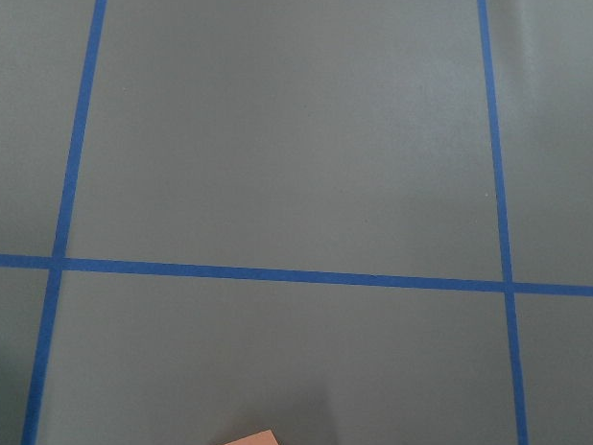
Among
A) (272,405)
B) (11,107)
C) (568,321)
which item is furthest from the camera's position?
(568,321)

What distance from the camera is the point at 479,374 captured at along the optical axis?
398 mm

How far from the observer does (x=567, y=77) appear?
0.502m

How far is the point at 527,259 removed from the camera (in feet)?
1.428

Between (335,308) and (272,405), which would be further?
(335,308)

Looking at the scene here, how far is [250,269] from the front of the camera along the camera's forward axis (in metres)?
0.387

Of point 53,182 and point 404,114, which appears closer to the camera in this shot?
point 53,182

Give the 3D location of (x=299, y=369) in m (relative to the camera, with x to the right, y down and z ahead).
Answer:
(0.003, 0.124, 0.373)

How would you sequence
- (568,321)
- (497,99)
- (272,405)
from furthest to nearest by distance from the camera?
1. (497,99)
2. (568,321)
3. (272,405)

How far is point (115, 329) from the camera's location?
356 millimetres

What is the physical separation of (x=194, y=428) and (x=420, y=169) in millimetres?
309

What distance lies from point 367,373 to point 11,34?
1.445ft

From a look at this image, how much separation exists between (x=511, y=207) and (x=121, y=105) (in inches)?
15.25

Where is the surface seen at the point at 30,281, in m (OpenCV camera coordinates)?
(-0.213, 0.047, 0.354)

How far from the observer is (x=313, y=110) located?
43.6 cm

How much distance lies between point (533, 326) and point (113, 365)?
37.4cm

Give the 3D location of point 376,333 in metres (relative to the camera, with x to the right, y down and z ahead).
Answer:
(0.070, 0.098, 0.392)

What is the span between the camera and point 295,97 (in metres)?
0.436

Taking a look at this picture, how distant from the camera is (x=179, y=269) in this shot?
0.377 meters

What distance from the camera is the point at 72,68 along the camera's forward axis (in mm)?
405

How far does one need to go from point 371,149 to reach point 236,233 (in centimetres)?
15.7

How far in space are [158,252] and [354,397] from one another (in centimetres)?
20.6

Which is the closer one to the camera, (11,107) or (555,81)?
(11,107)
